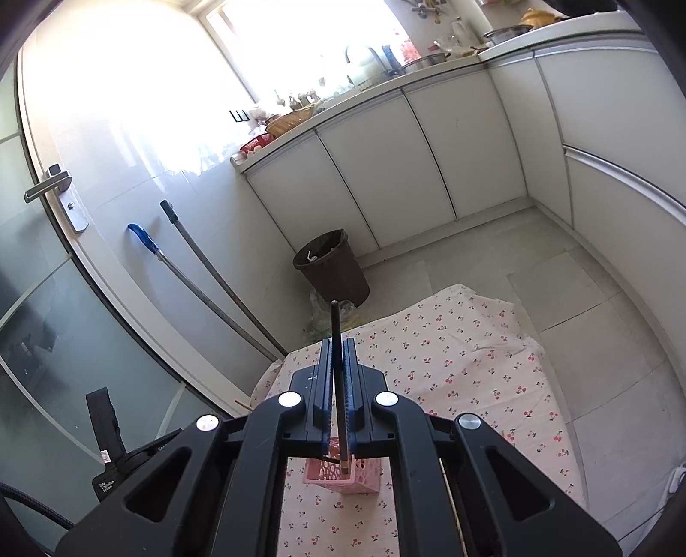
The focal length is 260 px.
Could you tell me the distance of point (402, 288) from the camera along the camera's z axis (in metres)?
1.110

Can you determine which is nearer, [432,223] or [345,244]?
[345,244]

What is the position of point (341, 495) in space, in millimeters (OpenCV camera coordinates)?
(5, 340, 322)

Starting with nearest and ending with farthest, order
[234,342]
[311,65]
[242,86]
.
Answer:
[234,342], [311,65], [242,86]

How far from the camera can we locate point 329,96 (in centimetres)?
132.6

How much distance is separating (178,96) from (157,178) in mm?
534

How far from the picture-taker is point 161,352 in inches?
17.31

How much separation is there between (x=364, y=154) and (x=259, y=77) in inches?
44.34

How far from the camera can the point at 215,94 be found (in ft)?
3.506

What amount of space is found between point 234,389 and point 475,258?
3.292 ft

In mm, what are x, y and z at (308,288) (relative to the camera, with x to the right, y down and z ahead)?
(-148, 25, 1325)

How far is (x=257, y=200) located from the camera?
1176 millimetres

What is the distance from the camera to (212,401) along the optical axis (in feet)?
1.670

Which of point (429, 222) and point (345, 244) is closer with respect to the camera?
point (345, 244)

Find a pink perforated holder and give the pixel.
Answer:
(343, 474)

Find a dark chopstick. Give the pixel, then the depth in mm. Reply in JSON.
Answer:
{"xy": [337, 343], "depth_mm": 118}

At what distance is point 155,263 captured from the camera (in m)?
0.596

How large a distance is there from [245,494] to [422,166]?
1.165m

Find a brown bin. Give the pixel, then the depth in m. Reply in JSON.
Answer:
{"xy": [332, 270], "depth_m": 1.041}

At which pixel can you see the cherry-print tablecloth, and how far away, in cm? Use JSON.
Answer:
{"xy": [463, 364], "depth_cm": 40.3}

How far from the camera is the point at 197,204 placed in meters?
0.814
